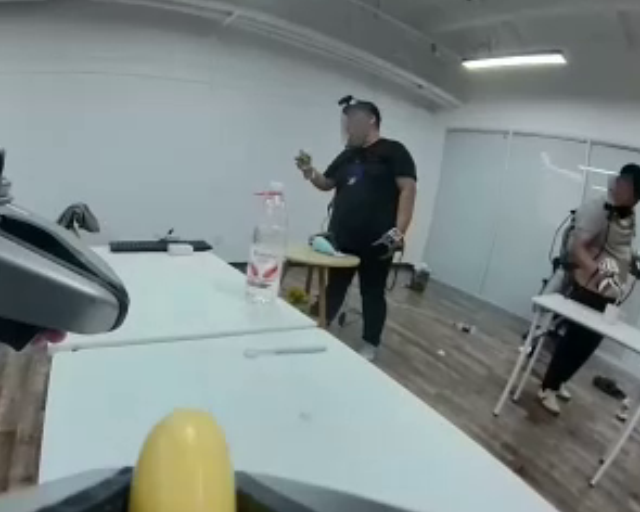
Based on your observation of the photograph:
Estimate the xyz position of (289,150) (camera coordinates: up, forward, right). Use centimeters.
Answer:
(125.8, 398.8, -31.5)

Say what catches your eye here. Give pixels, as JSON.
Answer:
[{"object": "soap", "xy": [185, 506]}]

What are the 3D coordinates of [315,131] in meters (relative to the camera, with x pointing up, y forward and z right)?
(1.527, 4.141, 0.002)

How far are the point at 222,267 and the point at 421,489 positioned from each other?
2.943 ft

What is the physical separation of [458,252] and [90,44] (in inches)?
208.80

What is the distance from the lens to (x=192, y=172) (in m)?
3.35

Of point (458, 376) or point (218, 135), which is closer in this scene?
point (458, 376)

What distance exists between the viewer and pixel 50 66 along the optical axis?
2.25m

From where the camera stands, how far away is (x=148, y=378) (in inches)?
16.31

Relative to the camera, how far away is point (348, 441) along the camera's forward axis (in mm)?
401

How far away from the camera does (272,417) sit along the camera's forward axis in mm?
408

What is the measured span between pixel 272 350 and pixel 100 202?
123.40 inches

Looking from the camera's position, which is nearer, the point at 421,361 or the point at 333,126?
the point at 421,361

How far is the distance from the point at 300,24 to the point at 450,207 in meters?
3.26

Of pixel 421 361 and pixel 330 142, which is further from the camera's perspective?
pixel 330 142

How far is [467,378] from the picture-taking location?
2.32 m

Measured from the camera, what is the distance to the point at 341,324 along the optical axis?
108.13 inches

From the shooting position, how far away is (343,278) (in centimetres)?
219.3
